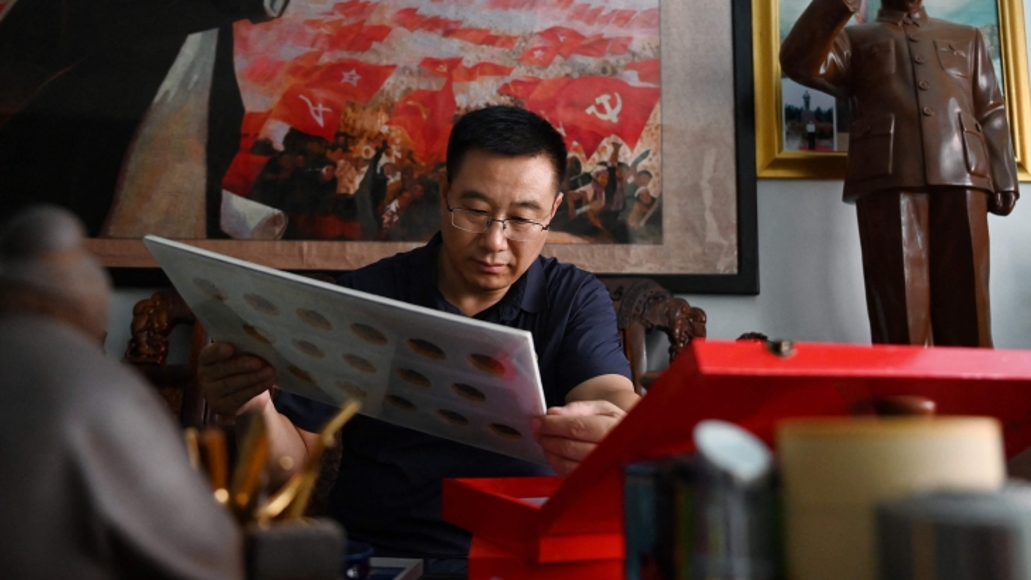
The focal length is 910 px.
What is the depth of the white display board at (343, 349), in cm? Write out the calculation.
Edges: (183, 301), (546, 400)
Real span ~ 36.4 cm
Apparent span = sqrt((546 - 183)**2 + (400 - 301)**2) = 376 px
Distance = focal length * real span / apparent span = 910 * 36.4 / 376 = 88.1 cm
